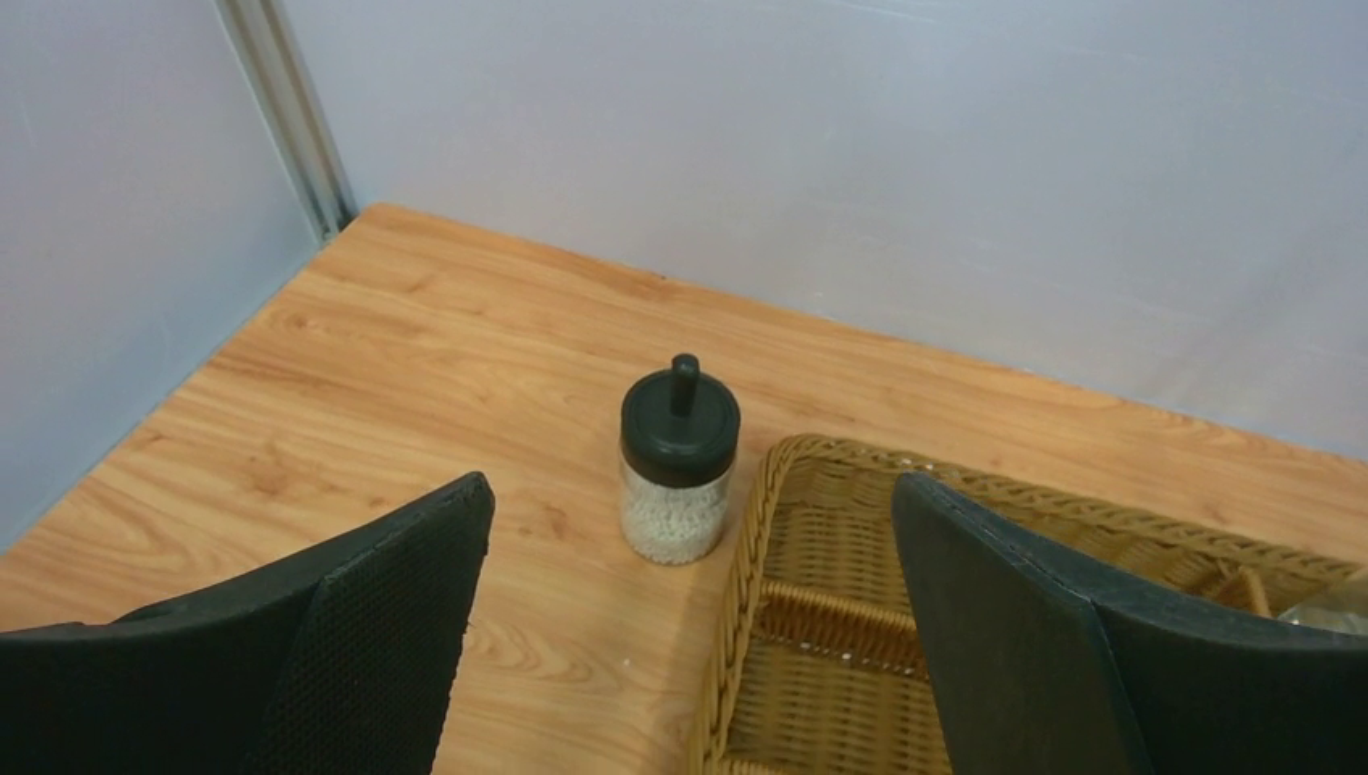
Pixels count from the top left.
estimated width of the black-lidded jar at <681, 412> (centimeters): 6
Euclidean distance the wicker tray at <818, 706> to the black-lidded jar at <681, 412> (centimeters): 17
